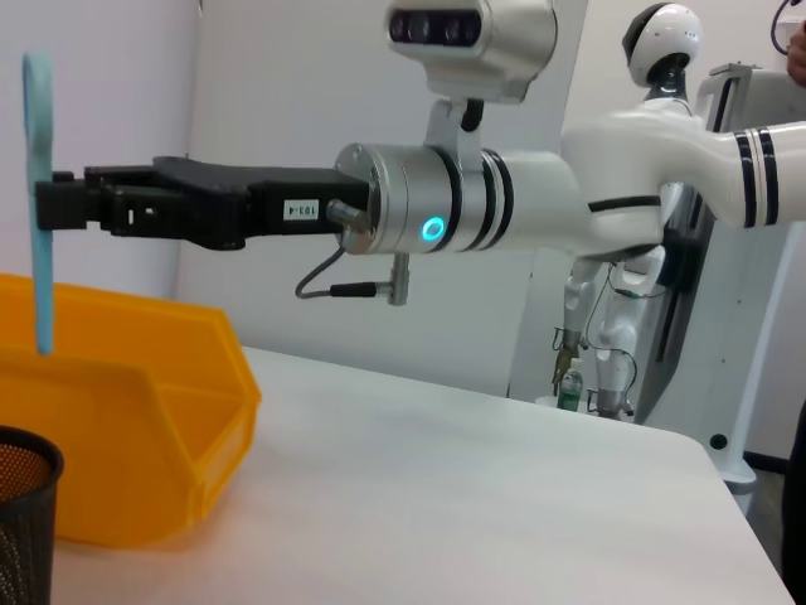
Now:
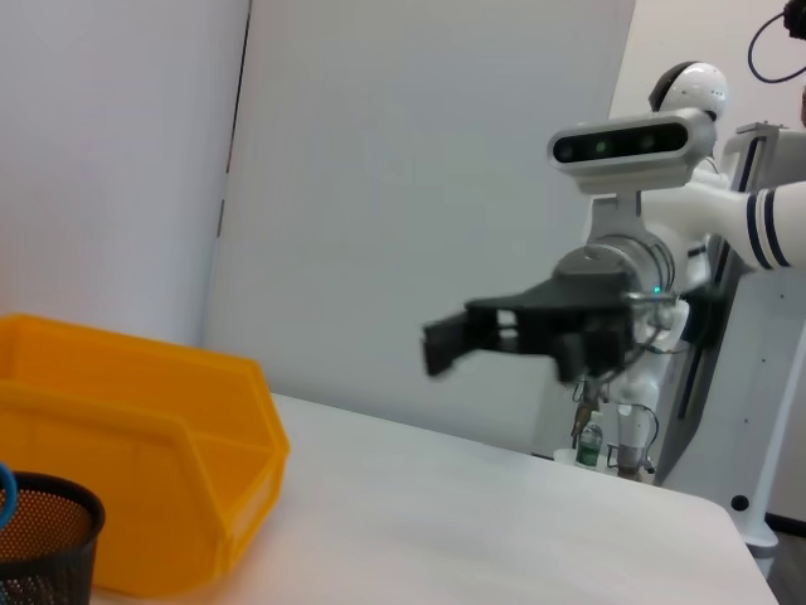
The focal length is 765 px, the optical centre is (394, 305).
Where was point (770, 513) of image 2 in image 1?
[748, 451]
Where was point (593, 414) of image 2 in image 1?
[573, 360]
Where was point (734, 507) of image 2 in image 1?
[713, 445]
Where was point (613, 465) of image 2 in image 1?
[593, 409]
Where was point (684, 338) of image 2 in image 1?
[660, 282]
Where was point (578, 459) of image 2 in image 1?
[559, 405]
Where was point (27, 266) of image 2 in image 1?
out of view
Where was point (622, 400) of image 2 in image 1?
[601, 345]
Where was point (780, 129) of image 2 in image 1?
[753, 69]
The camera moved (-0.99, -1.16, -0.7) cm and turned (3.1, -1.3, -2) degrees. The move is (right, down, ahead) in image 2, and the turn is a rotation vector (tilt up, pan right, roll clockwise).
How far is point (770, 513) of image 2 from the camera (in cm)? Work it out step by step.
In image 1: (748, 451)
Lens distortion: small
Corrected for the turn = (748, 451) rotated by (-3.1, 1.3, 2) degrees = (768, 509)
Parallax in y = 509 - 513 = -4 px, too small to triangulate
Estimated depth: about 270.8 cm
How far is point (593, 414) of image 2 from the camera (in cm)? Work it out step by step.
In image 1: (573, 360)
Lens distortion: small
Corrected for the turn = (573, 360) rotated by (-3.1, 1.3, 2) degrees = (590, 409)
Parallax in y = 409 - 414 = -5 px, too small to triangulate
Estimated depth: about 228.4 cm
